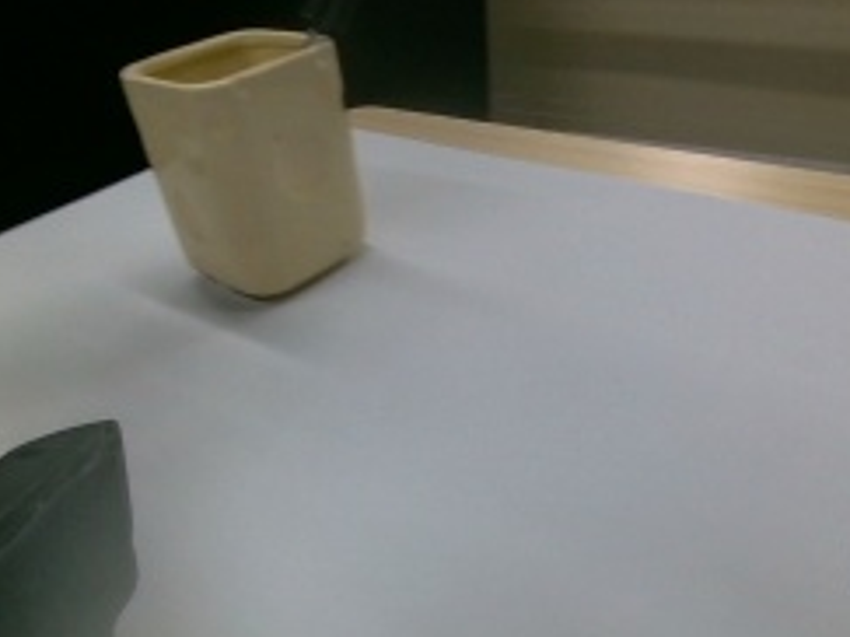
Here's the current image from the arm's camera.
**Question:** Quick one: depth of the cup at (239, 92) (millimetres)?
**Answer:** 322 millimetres from the camera.

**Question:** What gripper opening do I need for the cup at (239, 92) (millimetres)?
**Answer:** 95 millimetres

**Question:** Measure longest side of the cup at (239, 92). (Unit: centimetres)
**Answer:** Around 13.4 centimetres long.

